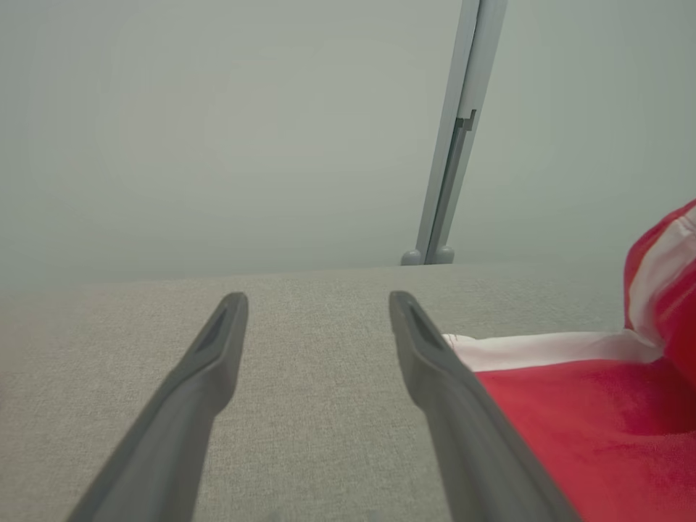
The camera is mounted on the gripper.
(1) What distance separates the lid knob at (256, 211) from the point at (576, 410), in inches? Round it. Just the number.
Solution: not in the image
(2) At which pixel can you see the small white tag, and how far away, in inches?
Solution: can't see any small white tag
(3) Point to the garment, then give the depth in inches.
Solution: (622, 428), 8 inches
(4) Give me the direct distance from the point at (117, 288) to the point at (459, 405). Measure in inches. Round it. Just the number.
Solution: 15
